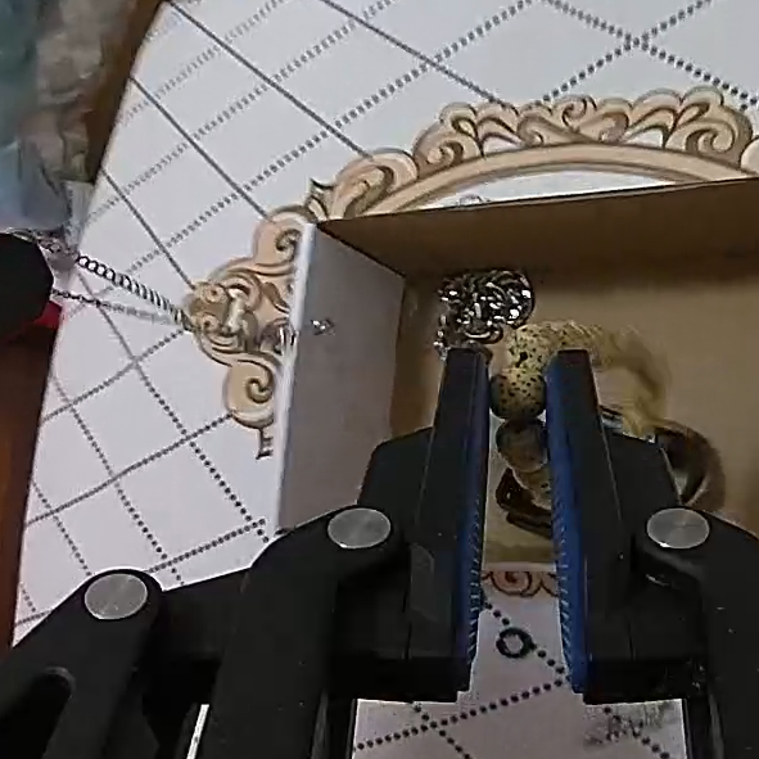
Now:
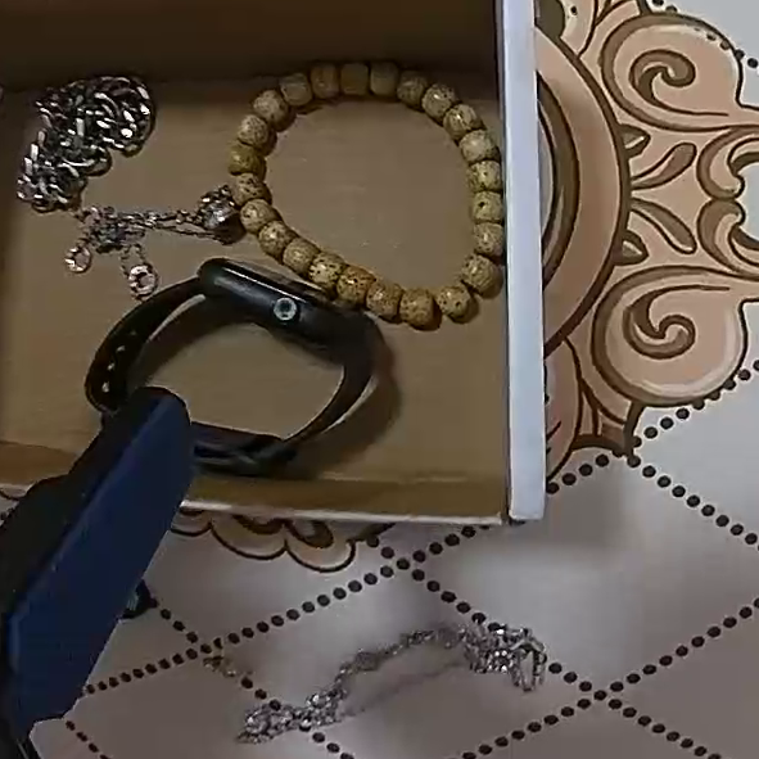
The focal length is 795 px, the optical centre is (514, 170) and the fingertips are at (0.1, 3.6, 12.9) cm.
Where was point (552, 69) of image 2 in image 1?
out of view
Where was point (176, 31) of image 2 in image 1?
[552, 244]
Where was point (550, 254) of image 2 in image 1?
out of view
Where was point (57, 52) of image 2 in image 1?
[454, 256]
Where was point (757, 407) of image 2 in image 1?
out of view
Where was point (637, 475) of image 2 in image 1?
out of view
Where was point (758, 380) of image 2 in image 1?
out of view
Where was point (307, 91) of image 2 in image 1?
[650, 280]
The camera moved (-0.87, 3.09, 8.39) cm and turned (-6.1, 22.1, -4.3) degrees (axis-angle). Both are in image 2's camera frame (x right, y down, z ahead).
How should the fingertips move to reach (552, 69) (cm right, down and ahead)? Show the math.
In image 1: out of view, so can't triangulate
Depth: about 22.7 cm
Right of the camera = (x - centre x) * depth / focal length = (552 - 514) * 22.7 / 795 = 1.1 cm
Down from the camera = (y - centre y) * depth / focal length = (69 - 170) * 22.7 / 795 = -2.9 cm
Offset = (right, down, depth) - fingertips = (1.1, -2.9, 22.7) - (0.1, 3.6, 12.9) = (1.0, -6.5, 9.8) cm
Between the fingers? no
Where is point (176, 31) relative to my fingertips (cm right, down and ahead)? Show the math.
In image 1: (552, 244)
Lens distortion: too large to triangulate
Depth: about 19.7 cm
Right of the camera: about -9.1 cm
Down from the camera: about -3.7 cm
Offset = (right, down, depth) - fingertips = (-9.1, -3.7, 19.7) - (0.1, 3.6, 12.9) = (-9.2, -7.3, 6.8) cm
Between the fingers? no
